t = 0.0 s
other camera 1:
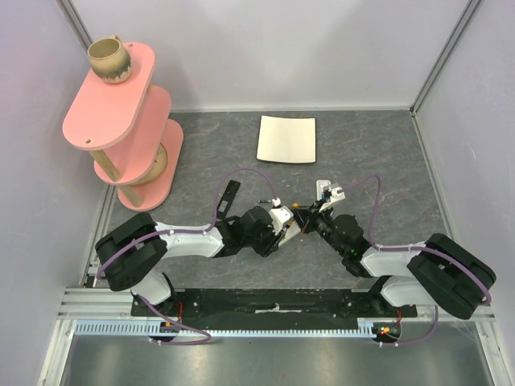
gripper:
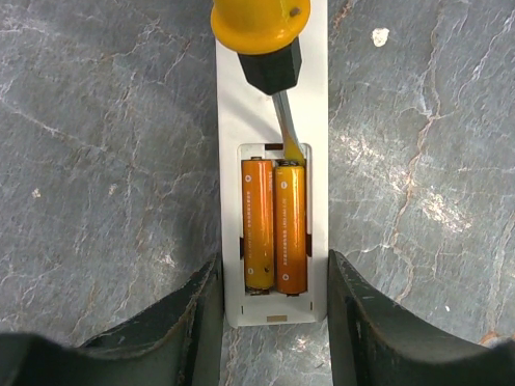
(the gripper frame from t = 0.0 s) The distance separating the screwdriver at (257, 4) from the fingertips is 97 mm.
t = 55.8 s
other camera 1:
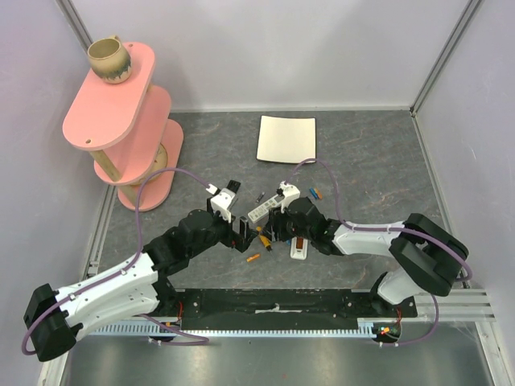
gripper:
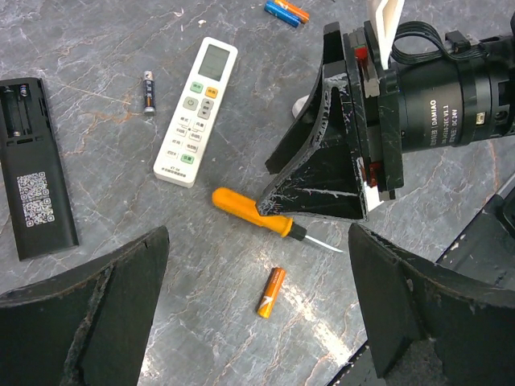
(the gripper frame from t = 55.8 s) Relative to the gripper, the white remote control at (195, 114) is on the left.
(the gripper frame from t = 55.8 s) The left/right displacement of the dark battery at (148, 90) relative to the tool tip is 101 mm to the left.
